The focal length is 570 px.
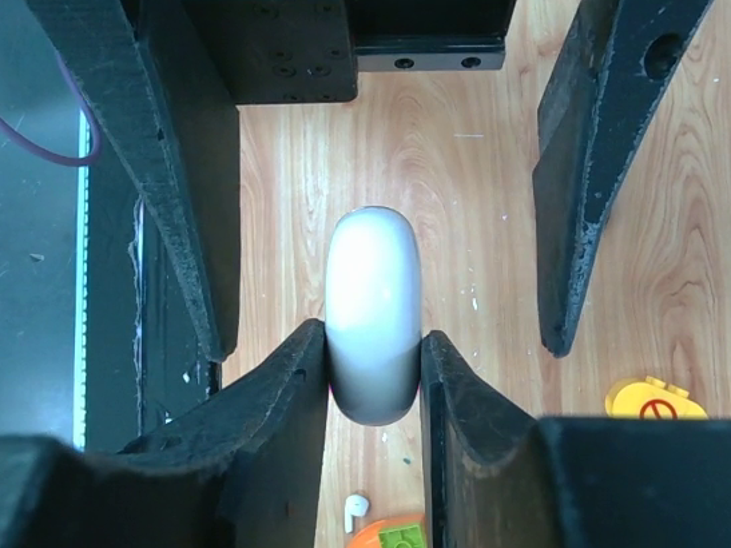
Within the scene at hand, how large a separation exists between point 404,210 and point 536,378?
165 millimetres

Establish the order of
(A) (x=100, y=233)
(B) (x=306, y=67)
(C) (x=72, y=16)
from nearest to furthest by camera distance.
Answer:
(C) (x=72, y=16)
(B) (x=306, y=67)
(A) (x=100, y=233)

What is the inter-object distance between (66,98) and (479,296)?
1.364ft

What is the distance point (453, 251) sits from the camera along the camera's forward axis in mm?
446

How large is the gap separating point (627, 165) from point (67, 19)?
4.54 inches

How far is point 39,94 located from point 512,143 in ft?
1.43

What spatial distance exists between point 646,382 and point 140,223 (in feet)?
1.39

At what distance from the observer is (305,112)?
0.48 m

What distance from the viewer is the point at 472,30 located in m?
0.16

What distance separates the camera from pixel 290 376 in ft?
0.35

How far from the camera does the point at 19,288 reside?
0.54m

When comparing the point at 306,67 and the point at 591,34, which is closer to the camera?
the point at 591,34

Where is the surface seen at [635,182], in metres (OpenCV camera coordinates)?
(0.202, -0.069, 0.415)

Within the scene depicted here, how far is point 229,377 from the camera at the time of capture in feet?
1.59

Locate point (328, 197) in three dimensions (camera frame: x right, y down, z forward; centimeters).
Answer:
(-3.0, -6.3, 47.4)

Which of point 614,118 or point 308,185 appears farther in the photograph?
point 308,185

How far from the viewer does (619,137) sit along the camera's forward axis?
11.7cm

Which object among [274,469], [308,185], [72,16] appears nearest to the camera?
[274,469]

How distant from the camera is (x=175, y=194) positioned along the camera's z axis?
0.429ft

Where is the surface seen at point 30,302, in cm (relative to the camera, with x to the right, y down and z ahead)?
(-30.3, 2.6, 53.5)

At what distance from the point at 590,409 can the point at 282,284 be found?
25.9 centimetres

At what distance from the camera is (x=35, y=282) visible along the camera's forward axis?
21.05 inches

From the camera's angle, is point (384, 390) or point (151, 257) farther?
point (151, 257)
